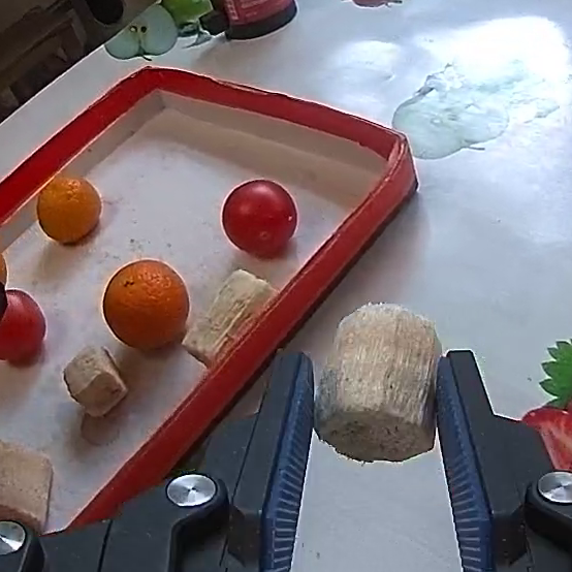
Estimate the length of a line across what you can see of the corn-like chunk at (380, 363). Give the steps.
Physical size ≈ 3.4 cm
Opposite edges: (371, 462), (386, 303)
Size in pixels = √((386 - 371)² + (462 - 303)²) = 160 px
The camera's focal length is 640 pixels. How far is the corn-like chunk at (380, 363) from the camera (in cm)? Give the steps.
Depth = focal length · physical size / size in pixels = 640 · 3.4 / 160 = 13.6 cm
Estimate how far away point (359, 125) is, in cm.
28.4
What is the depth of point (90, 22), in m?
1.93
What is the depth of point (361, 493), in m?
0.19
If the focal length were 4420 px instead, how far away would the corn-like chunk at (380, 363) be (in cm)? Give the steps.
Depth = focal length · physical size / size in pixels = 4420 · 3.4 / 160 = 93.9 cm
